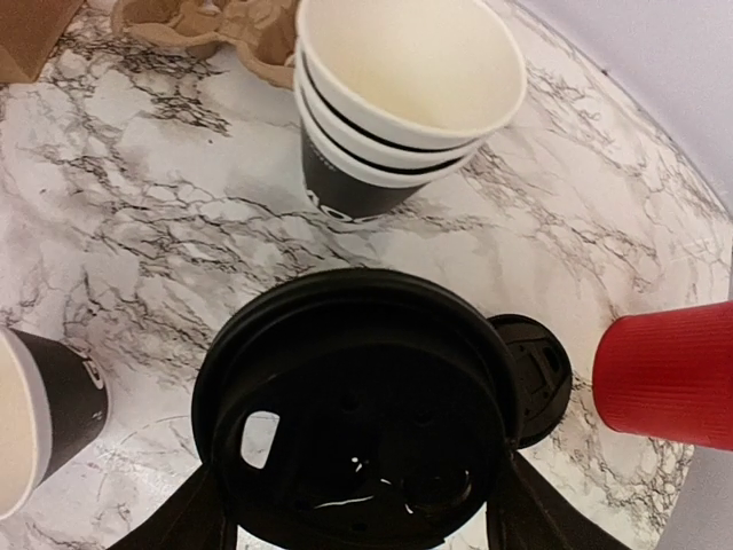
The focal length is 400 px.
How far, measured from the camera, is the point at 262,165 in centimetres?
25.2

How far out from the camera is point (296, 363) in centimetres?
7.8

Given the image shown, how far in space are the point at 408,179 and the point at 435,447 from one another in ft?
0.334

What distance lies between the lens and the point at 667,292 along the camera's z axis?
0.317 m

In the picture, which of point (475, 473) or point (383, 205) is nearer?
point (475, 473)

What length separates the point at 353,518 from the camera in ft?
0.278

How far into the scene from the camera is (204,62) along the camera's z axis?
25.7cm

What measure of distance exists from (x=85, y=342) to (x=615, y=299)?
1.347 ft

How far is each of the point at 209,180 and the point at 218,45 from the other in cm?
11.9

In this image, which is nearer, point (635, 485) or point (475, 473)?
point (475, 473)

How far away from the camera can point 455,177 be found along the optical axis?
0.922 ft

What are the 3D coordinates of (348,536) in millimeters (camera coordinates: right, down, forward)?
(-2, 67, 85)

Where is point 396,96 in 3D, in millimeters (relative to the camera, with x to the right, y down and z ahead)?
(13, -56, 118)

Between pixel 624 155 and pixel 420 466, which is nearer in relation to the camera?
pixel 420 466

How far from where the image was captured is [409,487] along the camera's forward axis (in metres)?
0.084

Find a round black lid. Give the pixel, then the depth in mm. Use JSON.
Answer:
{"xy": [356, 390], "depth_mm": 80}

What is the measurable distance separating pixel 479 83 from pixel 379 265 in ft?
0.472

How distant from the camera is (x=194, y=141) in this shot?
0.245 m
